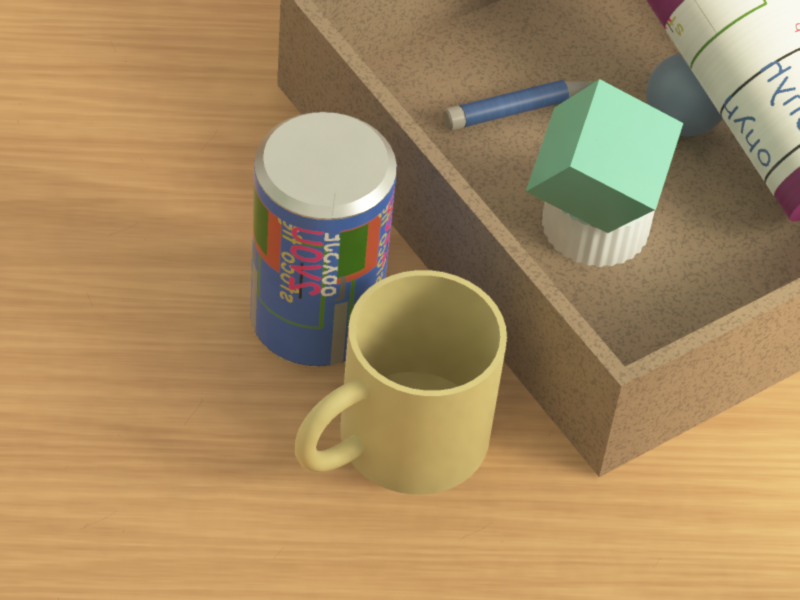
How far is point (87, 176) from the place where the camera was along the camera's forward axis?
1.199 m

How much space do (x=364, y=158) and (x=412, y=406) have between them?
118 millimetres

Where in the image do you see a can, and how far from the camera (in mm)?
(318, 232), 1046 mm

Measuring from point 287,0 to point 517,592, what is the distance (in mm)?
341

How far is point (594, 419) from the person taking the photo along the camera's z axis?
42.57 inches

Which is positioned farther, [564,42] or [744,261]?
[564,42]

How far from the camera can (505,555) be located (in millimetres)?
1071

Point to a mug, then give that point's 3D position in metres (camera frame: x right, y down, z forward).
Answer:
(421, 353), at (0.011, 0.026, 1.117)

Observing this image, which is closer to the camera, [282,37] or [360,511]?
[360,511]

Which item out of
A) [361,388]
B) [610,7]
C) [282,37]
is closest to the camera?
[361,388]

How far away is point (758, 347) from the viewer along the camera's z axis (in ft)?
3.612

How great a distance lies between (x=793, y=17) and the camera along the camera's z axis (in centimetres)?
115.9

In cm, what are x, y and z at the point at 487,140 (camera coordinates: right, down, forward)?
(4.7, -8.6, 123.1)

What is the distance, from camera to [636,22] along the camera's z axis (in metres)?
1.295

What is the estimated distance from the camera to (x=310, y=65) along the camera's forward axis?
3.937 ft

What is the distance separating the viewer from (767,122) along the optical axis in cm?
115.0

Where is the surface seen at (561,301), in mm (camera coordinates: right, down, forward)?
(76, 1, 1072)

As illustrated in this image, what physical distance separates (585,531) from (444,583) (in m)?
0.075

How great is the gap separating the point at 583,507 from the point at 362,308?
0.479ft
